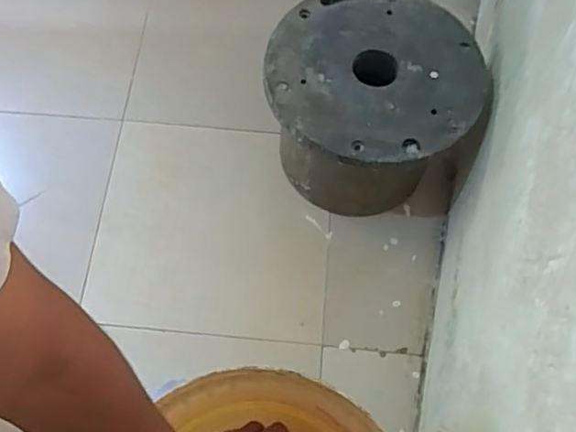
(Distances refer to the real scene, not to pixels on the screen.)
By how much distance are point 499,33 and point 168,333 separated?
1073mm

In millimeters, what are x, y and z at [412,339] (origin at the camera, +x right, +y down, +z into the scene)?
(301, 305, 1403)

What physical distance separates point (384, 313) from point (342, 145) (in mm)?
446

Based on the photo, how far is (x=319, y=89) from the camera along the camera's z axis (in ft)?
4.349

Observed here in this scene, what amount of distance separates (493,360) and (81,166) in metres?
1.167

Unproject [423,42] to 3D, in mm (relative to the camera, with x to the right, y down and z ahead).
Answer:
(316, -400, 1423)

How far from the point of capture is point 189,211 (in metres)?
1.542

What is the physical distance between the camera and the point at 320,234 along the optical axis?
1.538 meters

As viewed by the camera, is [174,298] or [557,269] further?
[174,298]

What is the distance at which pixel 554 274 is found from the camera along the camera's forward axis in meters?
0.777

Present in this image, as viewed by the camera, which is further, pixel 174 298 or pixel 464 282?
pixel 174 298

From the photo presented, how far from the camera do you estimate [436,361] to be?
1.252 metres

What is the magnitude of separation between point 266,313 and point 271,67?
58.6 centimetres

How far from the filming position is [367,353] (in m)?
1.390

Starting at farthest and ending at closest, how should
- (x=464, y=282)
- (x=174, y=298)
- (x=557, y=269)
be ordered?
(x=174, y=298) > (x=464, y=282) > (x=557, y=269)

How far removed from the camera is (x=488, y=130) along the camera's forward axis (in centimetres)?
133.5

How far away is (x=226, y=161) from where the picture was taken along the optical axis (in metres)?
1.624

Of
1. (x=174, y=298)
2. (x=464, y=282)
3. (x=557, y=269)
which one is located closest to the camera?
(x=557, y=269)

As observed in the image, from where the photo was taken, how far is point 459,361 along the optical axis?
1.129 metres

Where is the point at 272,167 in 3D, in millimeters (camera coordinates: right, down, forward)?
(-45, -124, 1604)

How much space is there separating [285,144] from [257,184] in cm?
17.4

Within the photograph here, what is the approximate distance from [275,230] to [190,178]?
0.896ft
